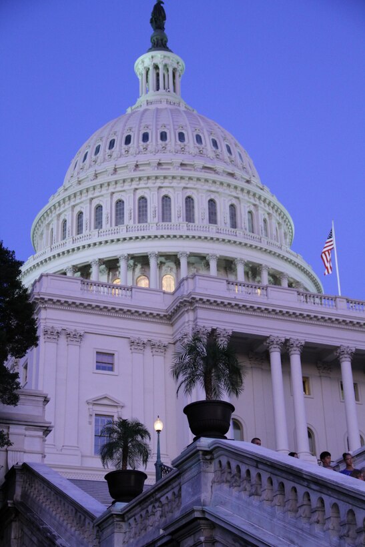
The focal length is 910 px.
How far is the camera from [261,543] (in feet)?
41.1

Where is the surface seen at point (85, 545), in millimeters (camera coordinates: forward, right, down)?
(19703, -2111, 5893)

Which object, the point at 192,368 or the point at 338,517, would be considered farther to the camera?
the point at 192,368

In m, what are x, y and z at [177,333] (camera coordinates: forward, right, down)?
(55.44, -0.28, 3.64)

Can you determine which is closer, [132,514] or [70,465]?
[132,514]

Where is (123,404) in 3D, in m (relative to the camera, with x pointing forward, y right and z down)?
(52.94, -3.42, 7.63)

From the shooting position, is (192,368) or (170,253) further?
(170,253)

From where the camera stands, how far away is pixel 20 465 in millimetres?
25828

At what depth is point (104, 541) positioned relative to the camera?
18.4 m

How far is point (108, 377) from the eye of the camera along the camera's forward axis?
175 feet

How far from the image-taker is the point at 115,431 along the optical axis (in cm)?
3312

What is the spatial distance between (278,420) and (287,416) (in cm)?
282

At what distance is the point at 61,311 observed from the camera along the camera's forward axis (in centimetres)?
5359

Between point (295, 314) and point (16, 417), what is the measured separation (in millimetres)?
31521

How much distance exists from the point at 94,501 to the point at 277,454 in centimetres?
873

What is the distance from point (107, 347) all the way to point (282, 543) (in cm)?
4239

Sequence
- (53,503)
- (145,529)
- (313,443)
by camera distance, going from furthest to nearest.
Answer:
(313,443)
(53,503)
(145,529)

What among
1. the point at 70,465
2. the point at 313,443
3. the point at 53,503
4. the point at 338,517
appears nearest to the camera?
the point at 338,517

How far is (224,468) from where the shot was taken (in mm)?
14508

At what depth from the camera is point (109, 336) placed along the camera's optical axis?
5472 cm

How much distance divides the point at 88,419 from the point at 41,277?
9.03m

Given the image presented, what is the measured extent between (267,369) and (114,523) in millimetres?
40470

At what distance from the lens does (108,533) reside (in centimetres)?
1819
